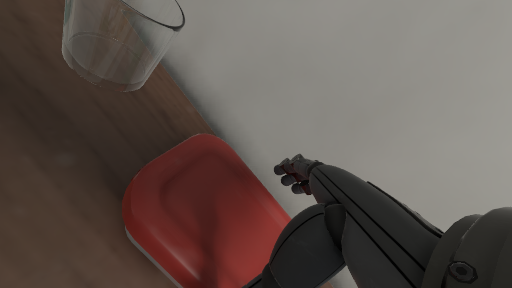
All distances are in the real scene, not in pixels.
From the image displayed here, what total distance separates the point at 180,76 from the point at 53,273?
0.24 metres

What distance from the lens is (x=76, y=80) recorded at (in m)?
0.17

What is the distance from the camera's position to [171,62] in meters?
0.27

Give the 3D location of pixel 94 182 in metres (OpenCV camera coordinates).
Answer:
(-0.125, 0.030, 0.141)

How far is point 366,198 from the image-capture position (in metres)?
0.07

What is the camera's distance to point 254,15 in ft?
0.66

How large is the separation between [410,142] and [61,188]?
30.3cm

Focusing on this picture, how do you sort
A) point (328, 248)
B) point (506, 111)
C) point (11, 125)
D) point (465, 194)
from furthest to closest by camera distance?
point (465, 194), point (506, 111), point (11, 125), point (328, 248)

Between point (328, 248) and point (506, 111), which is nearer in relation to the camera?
point (328, 248)

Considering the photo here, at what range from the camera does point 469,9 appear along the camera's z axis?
141 mm

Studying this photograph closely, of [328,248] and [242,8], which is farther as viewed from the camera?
[242,8]

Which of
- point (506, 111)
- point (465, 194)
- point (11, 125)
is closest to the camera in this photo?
point (11, 125)

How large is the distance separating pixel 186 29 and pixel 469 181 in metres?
0.36

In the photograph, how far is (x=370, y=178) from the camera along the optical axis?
0.715ft

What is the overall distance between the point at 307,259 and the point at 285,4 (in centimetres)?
22.0

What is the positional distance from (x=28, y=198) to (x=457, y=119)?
0.34m

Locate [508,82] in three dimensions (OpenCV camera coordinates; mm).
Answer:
(204, -50, 147)

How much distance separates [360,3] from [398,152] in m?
0.15

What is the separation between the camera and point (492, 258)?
3.3 cm

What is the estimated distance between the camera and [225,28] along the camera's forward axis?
8.61 inches

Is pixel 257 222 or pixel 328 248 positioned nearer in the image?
pixel 328 248

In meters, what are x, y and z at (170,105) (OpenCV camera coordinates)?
(-0.109, -0.049, 0.233)

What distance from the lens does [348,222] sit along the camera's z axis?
6.6cm
